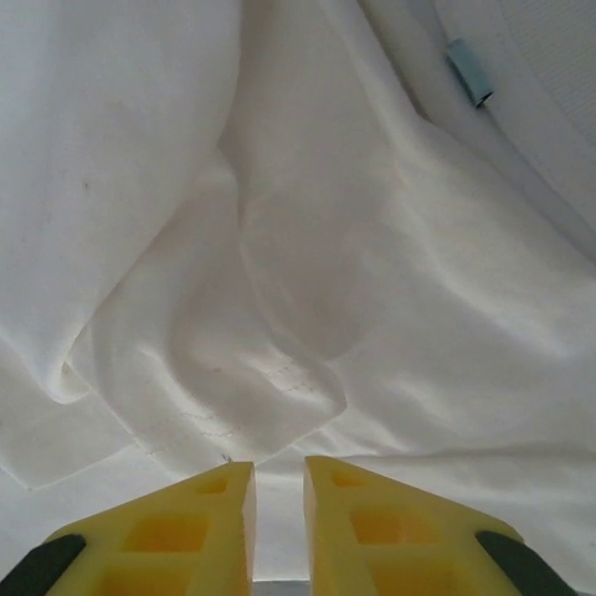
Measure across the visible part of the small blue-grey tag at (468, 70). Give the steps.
Real size ≈ 1.5 cm
Opposite edges: (452, 41), (485, 100)
Size in pixels = √((485 − 452)² + (100 − 41)²) = 68 px
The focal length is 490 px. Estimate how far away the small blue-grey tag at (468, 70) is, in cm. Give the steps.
Depth = focal length × real size / size in pixels = 490 × 1.5 / 68 = 10.8 cm
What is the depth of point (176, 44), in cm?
11.2
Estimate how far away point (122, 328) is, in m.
0.14
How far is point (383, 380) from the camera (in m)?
0.15
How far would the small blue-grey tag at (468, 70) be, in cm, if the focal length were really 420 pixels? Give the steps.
Depth = focal length × real size / size in pixels = 420 × 1.5 / 68 = 9.3 cm
